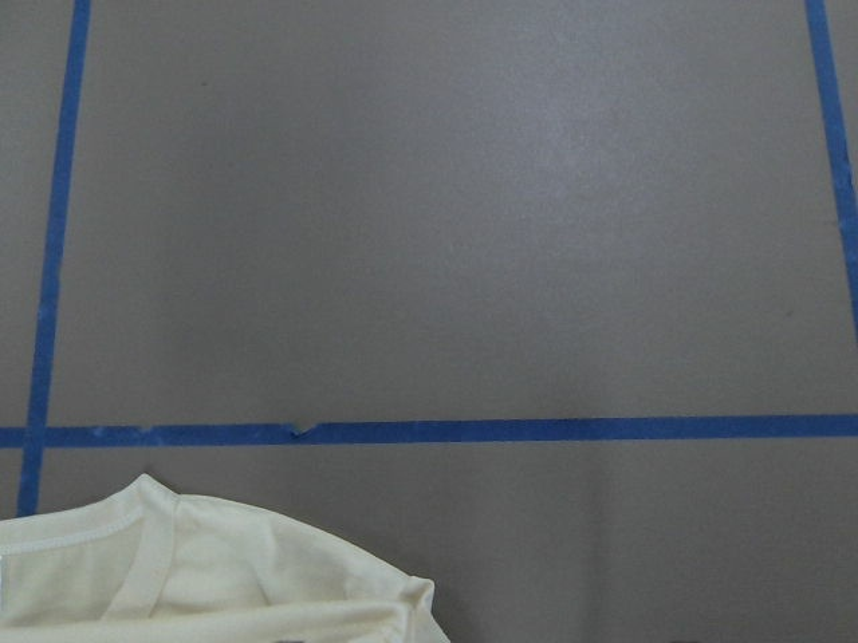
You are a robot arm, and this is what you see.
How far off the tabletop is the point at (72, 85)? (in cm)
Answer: 0.0
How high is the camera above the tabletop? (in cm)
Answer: 29.3
